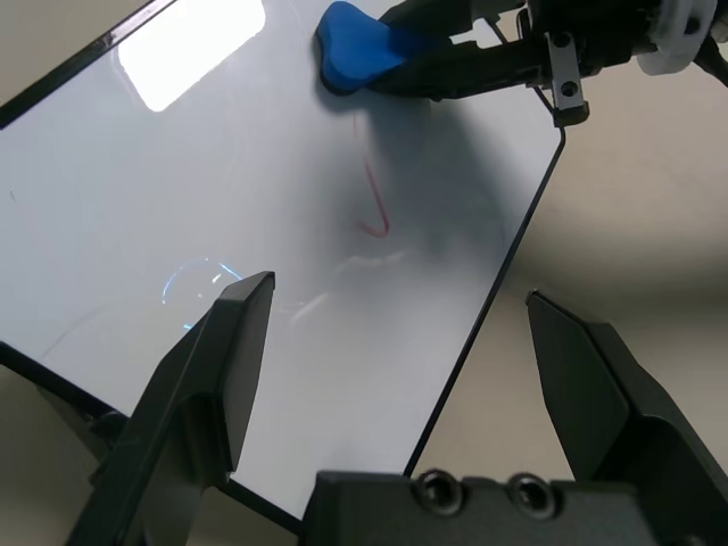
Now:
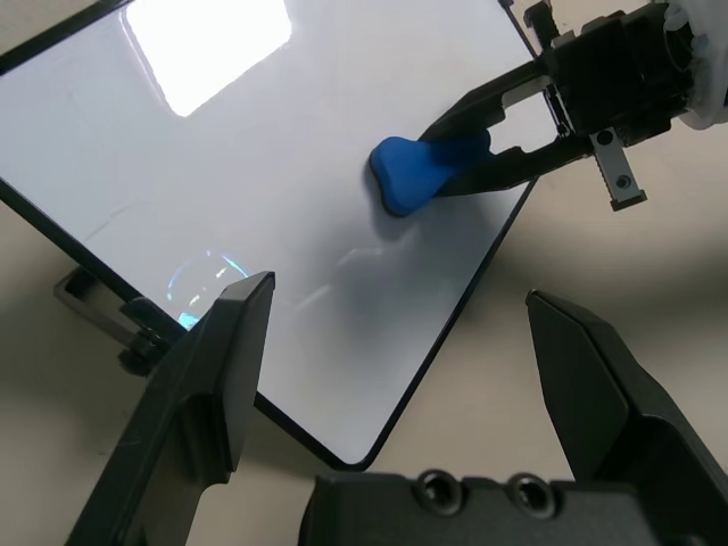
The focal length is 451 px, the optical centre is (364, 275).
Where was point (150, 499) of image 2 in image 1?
on the gripper
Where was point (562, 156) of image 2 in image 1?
moved
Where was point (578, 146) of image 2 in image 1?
moved
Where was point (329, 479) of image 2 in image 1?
on the gripper
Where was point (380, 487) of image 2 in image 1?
on the gripper
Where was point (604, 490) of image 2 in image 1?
on the gripper
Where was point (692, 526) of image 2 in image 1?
on the gripper
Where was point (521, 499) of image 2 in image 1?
on the gripper
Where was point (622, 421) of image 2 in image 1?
on the gripper
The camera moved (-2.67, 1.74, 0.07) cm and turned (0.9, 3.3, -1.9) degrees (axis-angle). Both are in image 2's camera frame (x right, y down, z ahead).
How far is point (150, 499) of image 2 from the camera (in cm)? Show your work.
In image 1: it moves with the camera, so can't triangulate
Depth by eye ≈ 6.3 cm
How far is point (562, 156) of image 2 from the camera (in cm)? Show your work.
In image 1: it moved, so can't triangulate
Depth by eye ≈ 21.5 cm
